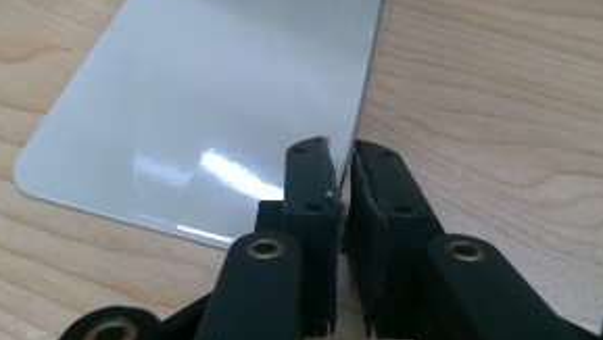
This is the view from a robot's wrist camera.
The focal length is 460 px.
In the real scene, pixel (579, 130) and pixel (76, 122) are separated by 14 centimeters, point to point.
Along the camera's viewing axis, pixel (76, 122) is 13 centimeters out.
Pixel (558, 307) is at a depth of 10 centimeters.
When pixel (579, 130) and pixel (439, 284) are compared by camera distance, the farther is pixel (579, 130).
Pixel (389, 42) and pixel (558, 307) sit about 9 centimeters from each other.
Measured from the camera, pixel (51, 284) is 11 centimeters away.
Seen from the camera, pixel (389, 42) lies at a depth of 14 centimeters.
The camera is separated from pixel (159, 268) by 11 centimeters.
